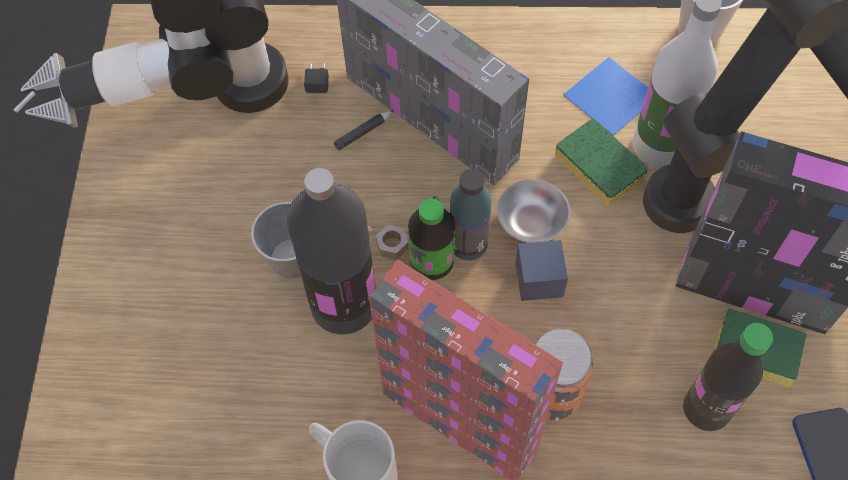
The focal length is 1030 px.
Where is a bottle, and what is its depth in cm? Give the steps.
Pixel: (471, 215)
Opposite edges: (451, 215), (490, 215)
Size in pixels = 490 - 451 = 39 px
Actual size ≈ 4.8 cm
Distance = focal length × actual size / size in pixels = 1030 × 4.8 / 39 = 126.8 cm
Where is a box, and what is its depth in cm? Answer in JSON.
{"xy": [461, 370], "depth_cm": 103.1}
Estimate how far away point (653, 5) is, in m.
2.50
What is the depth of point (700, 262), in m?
1.28
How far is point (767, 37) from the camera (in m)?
1.10
